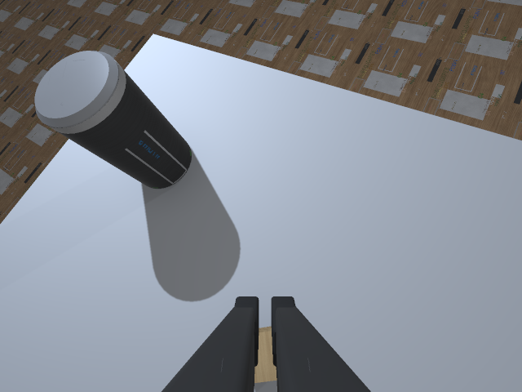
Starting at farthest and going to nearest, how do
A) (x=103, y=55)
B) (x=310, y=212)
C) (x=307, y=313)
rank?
1. (x=310, y=212)
2. (x=307, y=313)
3. (x=103, y=55)

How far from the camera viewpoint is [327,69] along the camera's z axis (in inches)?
49.60

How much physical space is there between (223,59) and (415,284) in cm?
32.2

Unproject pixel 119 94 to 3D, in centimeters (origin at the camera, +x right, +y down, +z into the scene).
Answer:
(-9.8, -6.9, 17.5)

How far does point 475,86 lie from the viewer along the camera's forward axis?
1.081 meters

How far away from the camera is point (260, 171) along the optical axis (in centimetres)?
26.1

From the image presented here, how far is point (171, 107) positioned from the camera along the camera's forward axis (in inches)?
12.37

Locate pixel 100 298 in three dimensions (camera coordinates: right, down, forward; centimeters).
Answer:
(-15.7, 10.0, 24.8)

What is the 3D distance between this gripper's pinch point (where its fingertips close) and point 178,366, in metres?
0.171

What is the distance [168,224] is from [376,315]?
0.207 metres

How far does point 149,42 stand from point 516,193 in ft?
1.499

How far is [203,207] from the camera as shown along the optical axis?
0.852ft

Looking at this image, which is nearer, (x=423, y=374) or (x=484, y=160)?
(x=423, y=374)

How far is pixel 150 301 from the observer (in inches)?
9.37

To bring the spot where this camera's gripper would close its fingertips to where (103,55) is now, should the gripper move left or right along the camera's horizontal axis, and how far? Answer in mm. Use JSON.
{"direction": "left", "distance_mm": 113}

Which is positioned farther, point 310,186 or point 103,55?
point 310,186

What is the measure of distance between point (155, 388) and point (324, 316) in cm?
15.3

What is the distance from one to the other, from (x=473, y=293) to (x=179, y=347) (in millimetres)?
239

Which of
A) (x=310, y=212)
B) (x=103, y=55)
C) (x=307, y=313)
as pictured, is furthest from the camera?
(x=310, y=212)

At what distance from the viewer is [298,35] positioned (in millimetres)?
1374

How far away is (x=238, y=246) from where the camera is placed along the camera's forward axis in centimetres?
23.9

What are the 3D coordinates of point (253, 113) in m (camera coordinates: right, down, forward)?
(-0.009, -0.094, 0.288)

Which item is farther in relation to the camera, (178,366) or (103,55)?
(178,366)

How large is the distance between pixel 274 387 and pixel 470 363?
14.1 centimetres

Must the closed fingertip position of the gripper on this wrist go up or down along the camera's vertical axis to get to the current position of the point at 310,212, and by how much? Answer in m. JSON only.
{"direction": "up", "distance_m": 0.029}

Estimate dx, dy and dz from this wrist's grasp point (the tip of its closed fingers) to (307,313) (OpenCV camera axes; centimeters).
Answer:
(3.7, 5.3, 11.3)

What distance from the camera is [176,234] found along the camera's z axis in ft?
0.838
